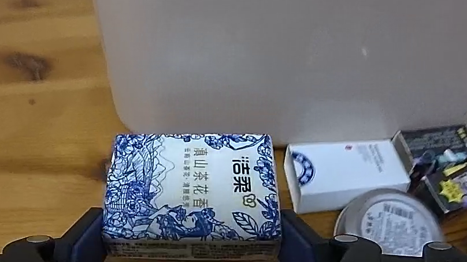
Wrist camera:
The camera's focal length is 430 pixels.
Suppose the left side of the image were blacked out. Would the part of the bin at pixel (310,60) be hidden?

no

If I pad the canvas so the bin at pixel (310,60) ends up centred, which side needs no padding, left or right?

left

